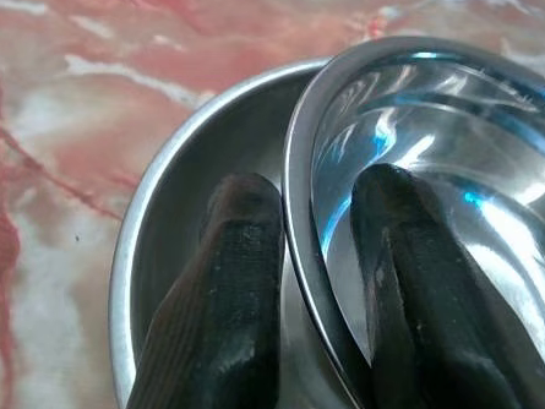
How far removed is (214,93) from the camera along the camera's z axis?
0.211m

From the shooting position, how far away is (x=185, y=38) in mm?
230

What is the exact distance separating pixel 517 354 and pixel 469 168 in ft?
0.377

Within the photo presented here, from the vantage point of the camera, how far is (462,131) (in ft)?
0.515

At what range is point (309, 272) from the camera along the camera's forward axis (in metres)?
0.087

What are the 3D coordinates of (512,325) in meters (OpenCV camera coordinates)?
(0.029, 0.015, 0.061)

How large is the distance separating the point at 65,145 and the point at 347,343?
141 mm

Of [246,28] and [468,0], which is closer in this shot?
[246,28]

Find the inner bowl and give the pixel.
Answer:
[475,247]

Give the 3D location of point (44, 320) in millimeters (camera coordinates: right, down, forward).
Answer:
(-65, 33, 144)

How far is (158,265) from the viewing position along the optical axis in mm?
147

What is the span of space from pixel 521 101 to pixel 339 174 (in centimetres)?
6.7

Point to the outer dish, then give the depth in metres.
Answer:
[200,141], 0.169 metres

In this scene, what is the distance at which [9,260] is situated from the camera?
153mm

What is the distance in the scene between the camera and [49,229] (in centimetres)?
16.1

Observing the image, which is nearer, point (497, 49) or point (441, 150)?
point (441, 150)

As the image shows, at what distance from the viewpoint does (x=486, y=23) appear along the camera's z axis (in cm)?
28.7

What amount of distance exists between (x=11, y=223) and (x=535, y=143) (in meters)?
0.171

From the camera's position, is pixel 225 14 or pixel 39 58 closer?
pixel 39 58
